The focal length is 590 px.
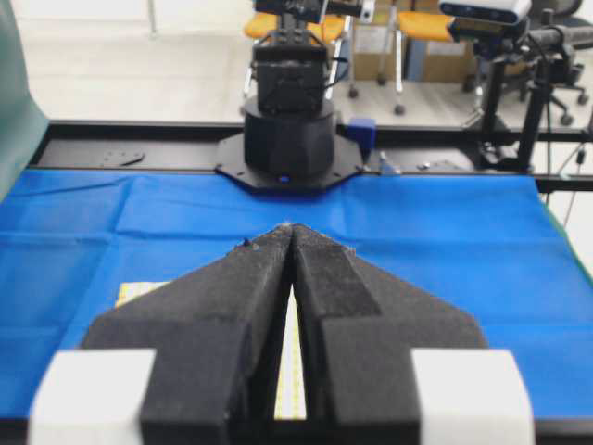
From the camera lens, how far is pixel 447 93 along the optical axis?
3331 mm

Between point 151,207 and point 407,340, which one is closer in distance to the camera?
point 407,340

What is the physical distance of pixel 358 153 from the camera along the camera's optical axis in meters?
0.86

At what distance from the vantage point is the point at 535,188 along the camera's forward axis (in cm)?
79.3

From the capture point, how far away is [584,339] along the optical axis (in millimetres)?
542

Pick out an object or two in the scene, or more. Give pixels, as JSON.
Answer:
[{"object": "towel", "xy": [139, 293]}]

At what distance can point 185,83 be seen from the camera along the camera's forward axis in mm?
3465

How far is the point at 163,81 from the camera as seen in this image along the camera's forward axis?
138.21 inches

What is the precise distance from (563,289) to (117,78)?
3332 mm

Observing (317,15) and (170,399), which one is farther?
(317,15)

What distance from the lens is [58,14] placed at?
4.51 metres

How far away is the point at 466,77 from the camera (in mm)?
3359

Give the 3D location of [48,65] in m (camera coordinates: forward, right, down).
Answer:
(3.732, -1.507, -0.974)

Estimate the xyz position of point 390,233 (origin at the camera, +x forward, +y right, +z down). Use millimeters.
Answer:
(694, 123, 17)

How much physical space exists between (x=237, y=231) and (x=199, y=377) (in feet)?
2.06

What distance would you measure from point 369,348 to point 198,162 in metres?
0.81

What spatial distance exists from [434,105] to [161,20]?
2246mm
